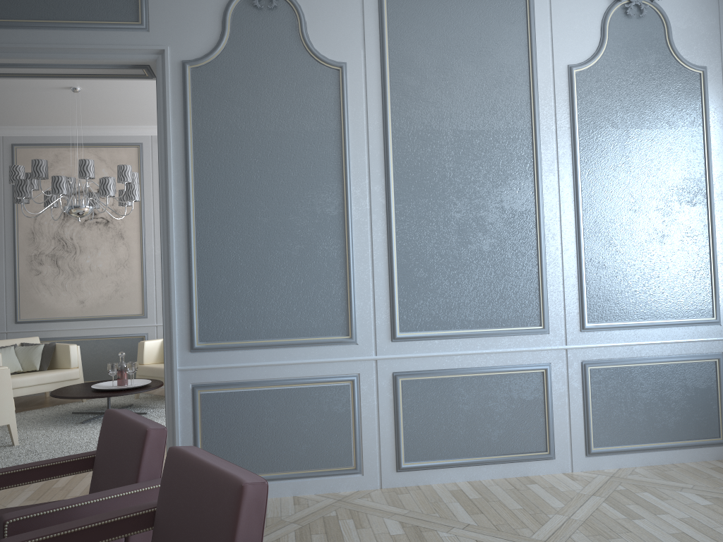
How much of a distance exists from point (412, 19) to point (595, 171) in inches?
50.1

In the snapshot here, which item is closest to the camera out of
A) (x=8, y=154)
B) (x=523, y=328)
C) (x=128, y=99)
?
(x=523, y=328)

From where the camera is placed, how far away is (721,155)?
3.50 metres

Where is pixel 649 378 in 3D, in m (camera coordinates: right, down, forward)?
(1.56, 0.64, 3.39)

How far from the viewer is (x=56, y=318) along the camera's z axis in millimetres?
6413

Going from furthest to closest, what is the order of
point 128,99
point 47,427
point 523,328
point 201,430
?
1. point 128,99
2. point 47,427
3. point 523,328
4. point 201,430

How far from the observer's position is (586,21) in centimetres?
341

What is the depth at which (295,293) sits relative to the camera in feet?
10.3

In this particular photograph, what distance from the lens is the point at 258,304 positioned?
10.2ft

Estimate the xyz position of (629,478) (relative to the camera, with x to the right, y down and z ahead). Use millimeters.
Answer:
(1367, 1113, 3194)

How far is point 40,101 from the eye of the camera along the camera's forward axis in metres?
5.54

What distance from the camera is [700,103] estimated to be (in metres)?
3.49

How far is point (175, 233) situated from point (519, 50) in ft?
6.70

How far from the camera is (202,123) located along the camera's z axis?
3111 mm

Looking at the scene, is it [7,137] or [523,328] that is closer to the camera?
[523,328]

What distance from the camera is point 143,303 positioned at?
6538 mm

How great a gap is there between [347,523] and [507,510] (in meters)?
0.72

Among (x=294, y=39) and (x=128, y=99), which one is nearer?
(x=294, y=39)

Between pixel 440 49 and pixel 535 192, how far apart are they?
91 cm

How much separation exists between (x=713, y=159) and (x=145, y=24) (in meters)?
3.11

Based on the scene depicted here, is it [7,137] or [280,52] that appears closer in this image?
[280,52]

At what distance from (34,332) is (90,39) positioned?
429 cm

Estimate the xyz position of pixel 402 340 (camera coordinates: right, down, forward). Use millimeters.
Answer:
(208, 412, 3209)
